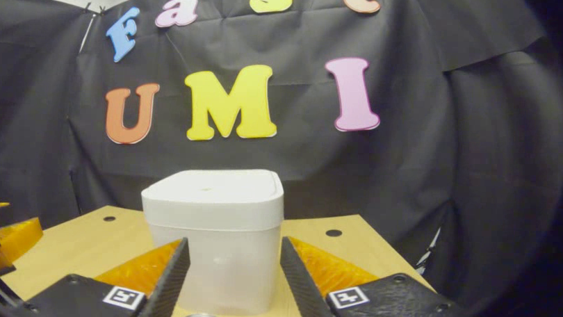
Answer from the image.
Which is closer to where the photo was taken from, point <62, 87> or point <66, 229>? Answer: point <66, 229>
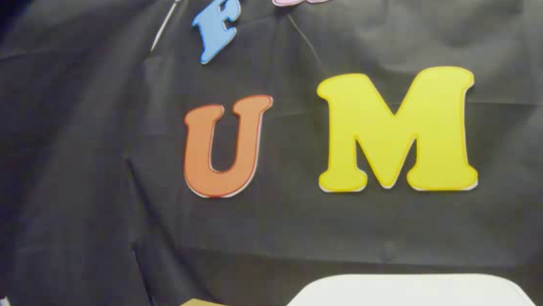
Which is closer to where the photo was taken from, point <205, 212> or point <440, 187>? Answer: point <440, 187>
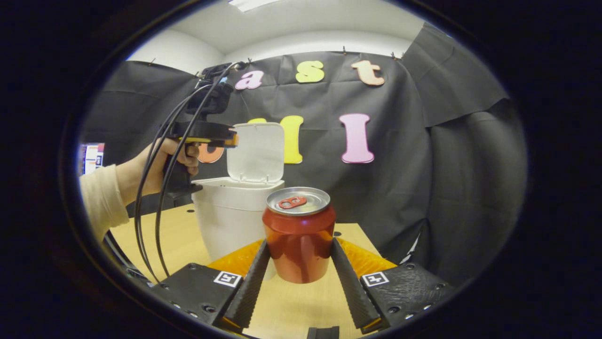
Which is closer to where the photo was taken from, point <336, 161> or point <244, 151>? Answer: point <244, 151>
